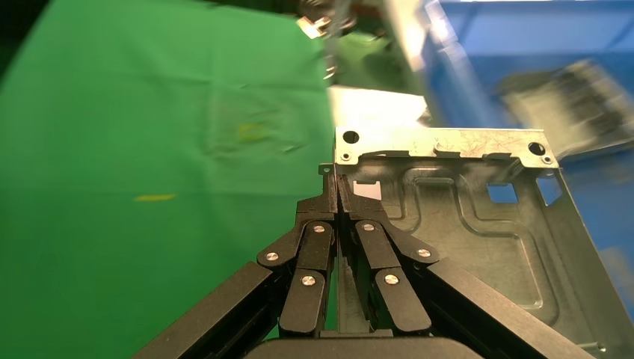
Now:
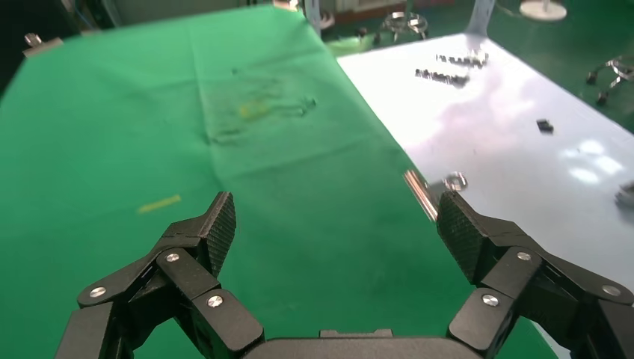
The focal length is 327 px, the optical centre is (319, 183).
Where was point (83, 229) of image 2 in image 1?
[89, 201]
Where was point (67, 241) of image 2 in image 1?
[75, 208]
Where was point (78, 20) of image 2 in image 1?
out of view
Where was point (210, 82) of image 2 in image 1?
[222, 90]
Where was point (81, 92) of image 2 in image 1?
[104, 57]
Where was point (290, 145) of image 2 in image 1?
[270, 179]
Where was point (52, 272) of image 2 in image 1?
[59, 232]
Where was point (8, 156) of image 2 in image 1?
[30, 106]
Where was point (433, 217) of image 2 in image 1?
hidden
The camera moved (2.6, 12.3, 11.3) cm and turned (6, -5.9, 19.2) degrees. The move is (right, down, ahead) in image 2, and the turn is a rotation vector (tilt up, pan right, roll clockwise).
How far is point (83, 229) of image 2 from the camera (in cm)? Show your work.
In image 1: (89, 201)
Lens distortion: small
Corrected for the turn = (89, 201) rotated by (-6, 5.9, -19.2) degrees = (154, 300)
Shift in x = 154 − 83 = 71 px
Pixels from centre = 154 − 319 = -165 px
Depth = (focal length × move right − pixels from centre × move ahead) ÷ shift = (327 × 2.6 − (-165) × 11.3) ÷ 71 = (850.2 − (-1864.5)) ÷ 71 = 2714.7 ÷ 71 = 38.2 cm
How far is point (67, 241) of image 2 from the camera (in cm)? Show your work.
In image 1: (75, 208)
Lens distortion: small
Corrected for the turn = (75, 208) rotated by (-6, 5.9, -19.2) degrees = (144, 310)
Shift in x = 144 − 67 = 77 px
Pixels from centre = 144 − 319 = -175 px
Depth = (focal length × move right − pixels from centre × move ahead) ÷ shift = (327 × 2.6 − (-175) × 11.3) ÷ 77 = (850.2 − (-1977.5)) ÷ 77 = 2827.7 ÷ 77 = 36.7 cm
